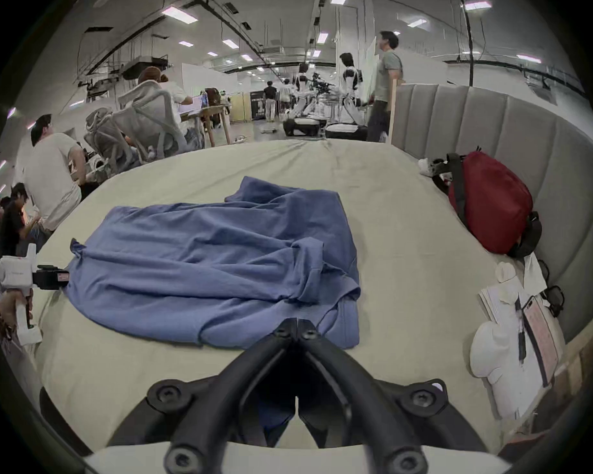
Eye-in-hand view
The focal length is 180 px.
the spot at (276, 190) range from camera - 30.6 cm
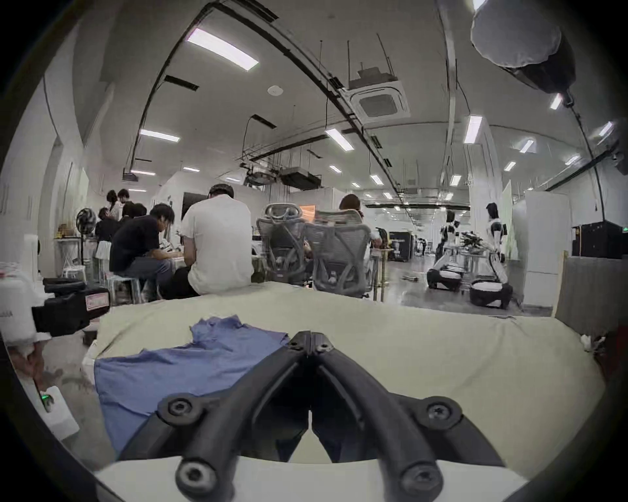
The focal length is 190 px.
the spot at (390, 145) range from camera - 621.2 cm
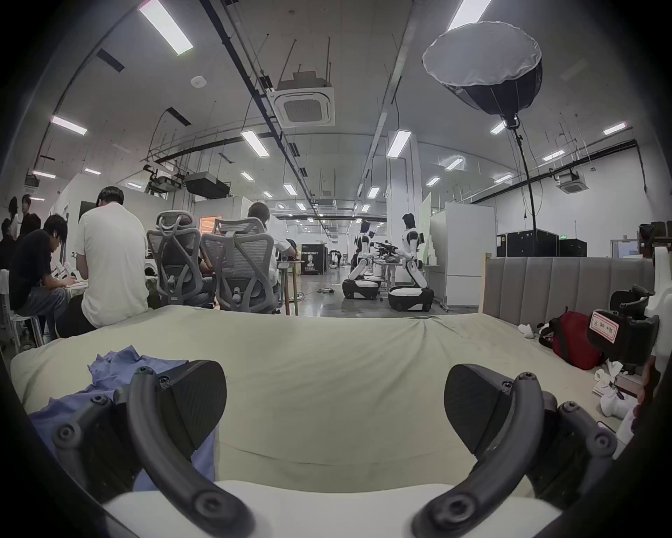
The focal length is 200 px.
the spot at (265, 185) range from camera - 735.5 cm
